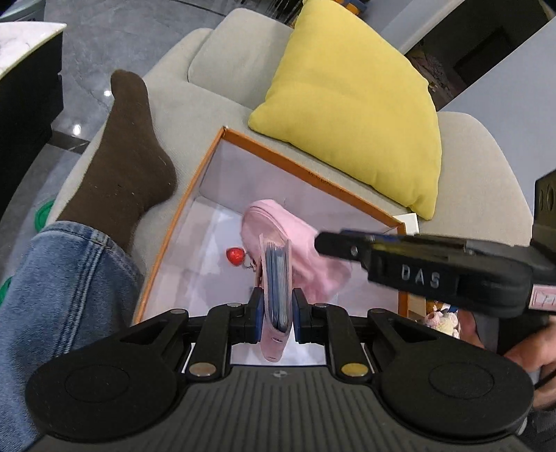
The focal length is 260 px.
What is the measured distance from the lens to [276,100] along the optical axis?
39.5cm

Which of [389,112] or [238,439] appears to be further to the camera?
[389,112]

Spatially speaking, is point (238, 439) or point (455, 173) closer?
point (238, 439)

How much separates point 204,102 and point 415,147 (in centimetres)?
42.3

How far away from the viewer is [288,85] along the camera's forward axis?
393mm

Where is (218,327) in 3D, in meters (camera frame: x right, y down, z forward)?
(-0.021, 0.033, 0.080)

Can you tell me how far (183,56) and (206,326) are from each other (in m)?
0.591

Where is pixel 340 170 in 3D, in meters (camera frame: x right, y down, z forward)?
(0.108, -0.106, 0.476)

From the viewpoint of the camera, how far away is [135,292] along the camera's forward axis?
20.5 centimetres

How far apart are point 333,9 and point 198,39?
0.327 m

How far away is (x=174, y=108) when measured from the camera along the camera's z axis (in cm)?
37.0

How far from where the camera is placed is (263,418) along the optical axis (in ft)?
0.139

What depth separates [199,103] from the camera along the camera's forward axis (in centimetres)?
40.1

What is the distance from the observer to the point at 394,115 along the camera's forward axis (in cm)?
45.1

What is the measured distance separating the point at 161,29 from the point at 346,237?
1.720m

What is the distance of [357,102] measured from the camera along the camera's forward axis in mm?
421

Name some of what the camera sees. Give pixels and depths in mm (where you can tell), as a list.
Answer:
- pink card holder [276,303]: 130 mm
- pink pouch [295,243]
- open box [212,153]
- small red charm [235,256]: 294 mm
- yellow cushion [351,104]: 417 mm
- pale sofa [209,101]: 414 mm

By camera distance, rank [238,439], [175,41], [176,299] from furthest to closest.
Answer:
[175,41], [176,299], [238,439]
